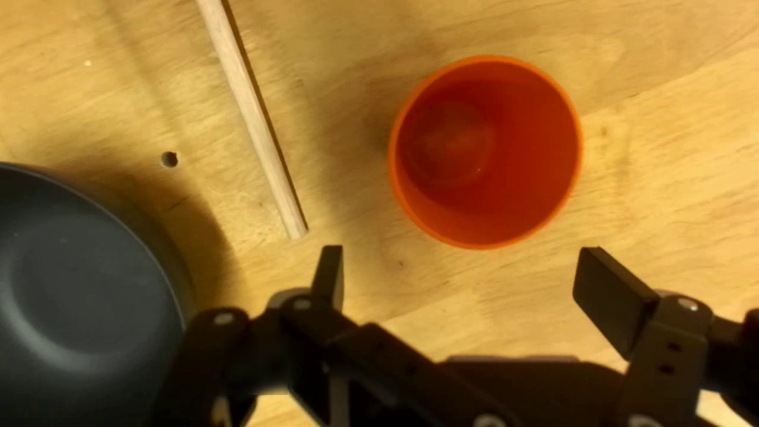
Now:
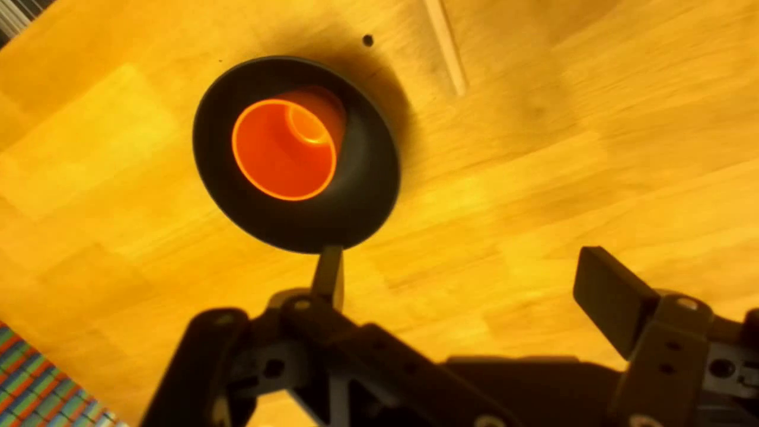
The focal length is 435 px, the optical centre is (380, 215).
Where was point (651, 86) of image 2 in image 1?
[531, 241]
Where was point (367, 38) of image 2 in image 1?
[169, 156]
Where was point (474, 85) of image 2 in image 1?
[316, 227]
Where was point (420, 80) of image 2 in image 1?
[242, 216]
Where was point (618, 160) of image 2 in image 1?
[501, 330]
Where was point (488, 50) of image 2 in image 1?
[332, 183]
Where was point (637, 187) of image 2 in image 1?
hidden
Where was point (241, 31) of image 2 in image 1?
out of view
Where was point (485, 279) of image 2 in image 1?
out of view
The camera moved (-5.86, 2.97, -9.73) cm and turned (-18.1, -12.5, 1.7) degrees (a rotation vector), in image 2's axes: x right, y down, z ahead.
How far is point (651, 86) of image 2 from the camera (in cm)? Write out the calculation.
In image 1: (531, 241)
Lens distortion: small
Without the rotation = (531, 241) rotated by (18.1, 12.5, -1.7) degrees = (655, 89)
Parallax in x = 655 − 651 = 4 px, too small to triangulate
Estimated depth ≈ 33.3 cm
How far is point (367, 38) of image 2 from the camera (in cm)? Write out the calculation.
In image 1: (169, 156)
Lens distortion: small
Without the rotation = (169, 156) rotated by (18.1, 12.5, -1.7) degrees = (260, 21)
Parallax in x = 260 − 367 = -107 px
Pixels from centre = 260 − 380 = -120 px
Depth = (focal length × move right − pixels from centre × move ahead) ÷ parallax = (435 × (-5.86) − (-120) × (-9.73)) ÷ (-107) = (-2549.1 − 1167.6) ÷ (-107) = -3716.7 ÷ (-107) = 34.7 cm
